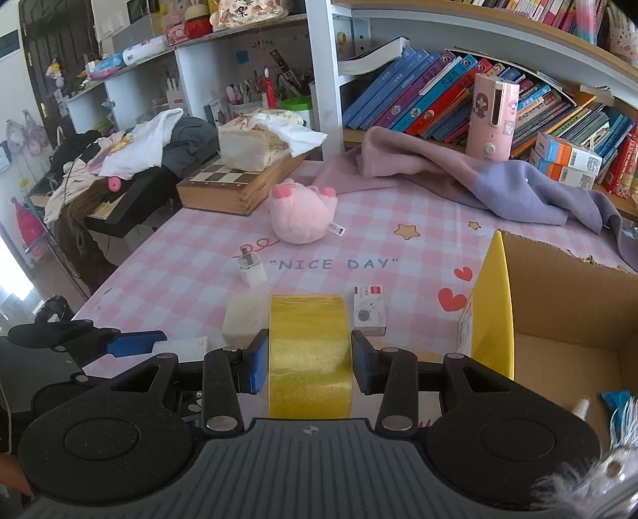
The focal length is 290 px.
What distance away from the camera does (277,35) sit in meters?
0.67

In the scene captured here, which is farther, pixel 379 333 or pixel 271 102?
pixel 271 102

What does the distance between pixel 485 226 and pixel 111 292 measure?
556 mm

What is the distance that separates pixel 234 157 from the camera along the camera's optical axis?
0.45m

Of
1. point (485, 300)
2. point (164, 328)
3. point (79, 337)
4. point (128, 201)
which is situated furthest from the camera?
point (128, 201)

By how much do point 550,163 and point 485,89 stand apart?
0.18m

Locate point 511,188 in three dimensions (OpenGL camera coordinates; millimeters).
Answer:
(306, 116, -362)

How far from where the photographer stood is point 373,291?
302 millimetres

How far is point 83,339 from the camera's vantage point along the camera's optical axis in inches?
6.19

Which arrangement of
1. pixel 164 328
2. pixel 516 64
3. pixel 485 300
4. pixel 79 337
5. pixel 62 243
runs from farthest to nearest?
pixel 62 243
pixel 516 64
pixel 164 328
pixel 485 300
pixel 79 337

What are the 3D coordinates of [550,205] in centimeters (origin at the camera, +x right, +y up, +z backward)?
(40.2, 10.0, -36.5)

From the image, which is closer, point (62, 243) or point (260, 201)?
point (260, 201)

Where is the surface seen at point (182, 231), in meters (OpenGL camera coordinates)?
(-0.203, 0.054, -0.448)

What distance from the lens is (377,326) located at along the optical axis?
27.2 cm

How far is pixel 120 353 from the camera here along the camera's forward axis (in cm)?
18.7

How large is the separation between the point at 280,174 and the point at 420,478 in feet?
1.71

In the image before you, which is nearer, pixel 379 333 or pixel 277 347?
pixel 277 347

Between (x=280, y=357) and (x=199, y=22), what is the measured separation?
2.476 ft

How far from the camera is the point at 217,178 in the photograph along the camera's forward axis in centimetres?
46.4

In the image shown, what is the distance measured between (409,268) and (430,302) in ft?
0.18

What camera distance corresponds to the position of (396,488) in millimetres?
39

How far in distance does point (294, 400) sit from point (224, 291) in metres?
0.24

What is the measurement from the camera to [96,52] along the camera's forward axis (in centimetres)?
87.3
